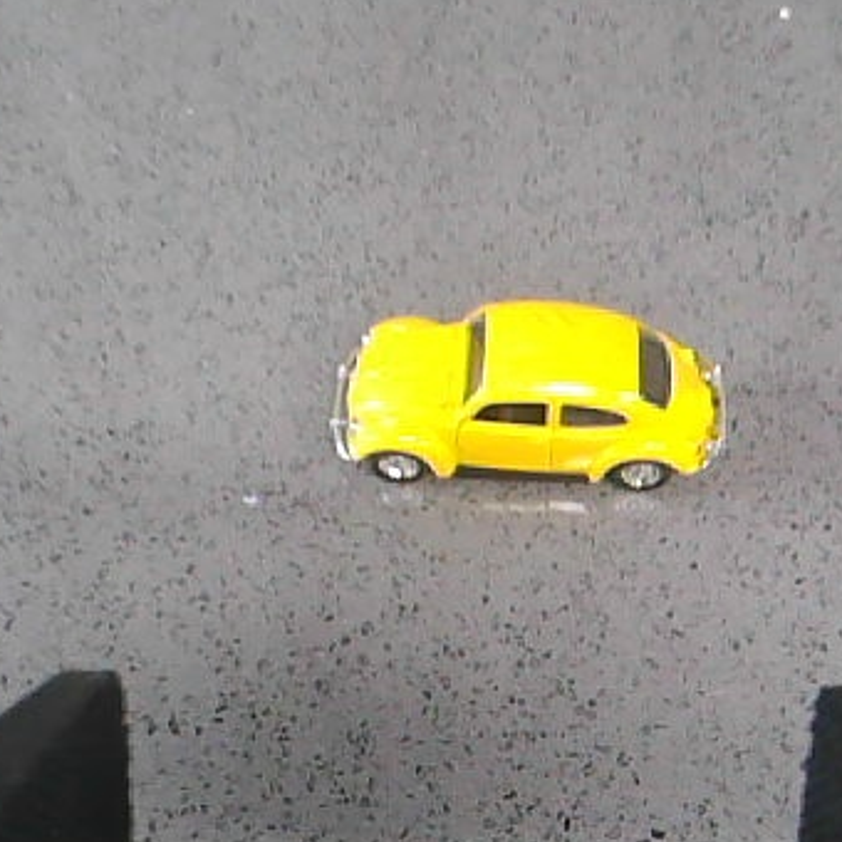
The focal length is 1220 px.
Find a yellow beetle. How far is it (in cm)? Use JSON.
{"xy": [536, 387], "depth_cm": 32.6}
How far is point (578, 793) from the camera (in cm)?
30.2
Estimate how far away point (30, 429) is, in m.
0.361
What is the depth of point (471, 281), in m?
0.394
